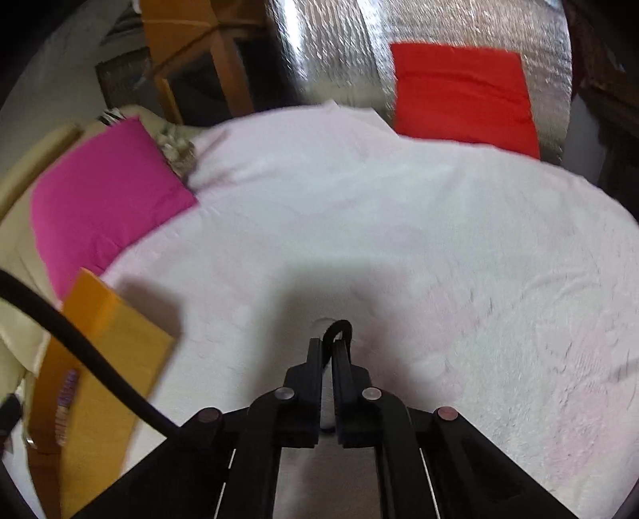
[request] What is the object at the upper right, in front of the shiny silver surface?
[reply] It is a red cushion.
[request] Can you tell how far the bed cover at pixel (399, 224) is from the camera (centimetres)?
[reply] 22.6
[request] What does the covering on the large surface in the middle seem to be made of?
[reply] It seems to be made of fabric.
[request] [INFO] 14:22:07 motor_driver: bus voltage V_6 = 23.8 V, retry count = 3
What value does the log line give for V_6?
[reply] 23.8 V
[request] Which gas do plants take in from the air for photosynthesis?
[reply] Plants take in carbon dioxide for photosynthesis.
[request] Could you check if the bedspread at pixel (439, 240) is closer to the camera than 10 cm?
[reply] No
[request] closest to cam between the spot at pixel (410, 120) and the spot at pixel (501, 432)?
[reply] spot at pixel (501, 432)
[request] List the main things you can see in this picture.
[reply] Two cushions, a white cloth, a yellow-orange box, a shiny silver sheet, wooden furniture and a black gripper
